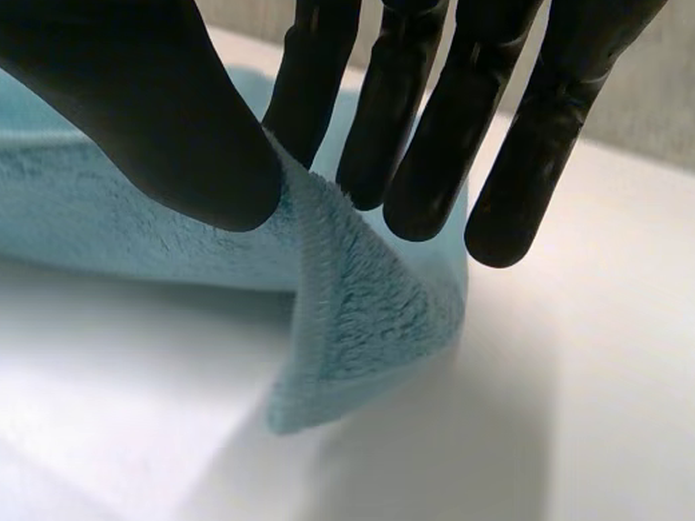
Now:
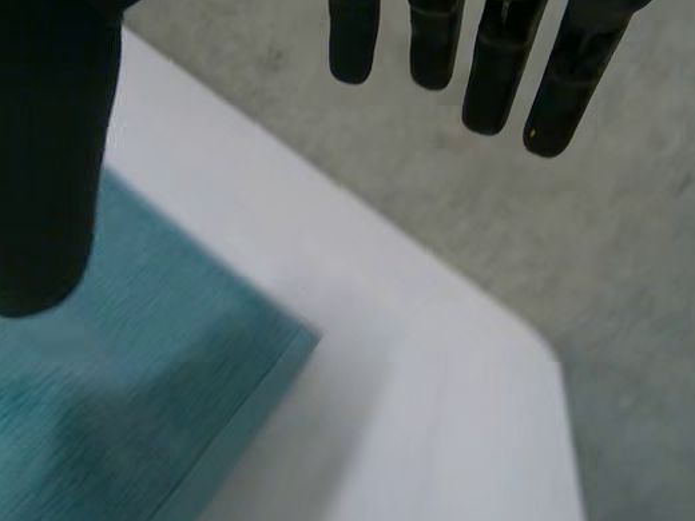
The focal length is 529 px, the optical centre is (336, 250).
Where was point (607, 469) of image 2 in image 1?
out of view
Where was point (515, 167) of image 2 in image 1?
out of view
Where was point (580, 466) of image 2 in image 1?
out of view
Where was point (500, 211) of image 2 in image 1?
out of view
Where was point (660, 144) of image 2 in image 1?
out of view
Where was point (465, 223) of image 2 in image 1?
[686, 115]
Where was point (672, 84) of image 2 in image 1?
out of view
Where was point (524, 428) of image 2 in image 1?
out of view
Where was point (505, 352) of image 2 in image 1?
out of view
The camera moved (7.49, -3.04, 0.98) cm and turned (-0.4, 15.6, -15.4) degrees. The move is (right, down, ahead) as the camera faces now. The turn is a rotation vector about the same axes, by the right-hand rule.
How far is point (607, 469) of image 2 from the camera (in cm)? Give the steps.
Match in image 1: out of view, so can't triangulate
Depth by eye ≈ 62.8 cm
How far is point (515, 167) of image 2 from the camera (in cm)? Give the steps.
Match in image 1: out of view, so can't triangulate
Depth by eye ≈ 53.8 cm
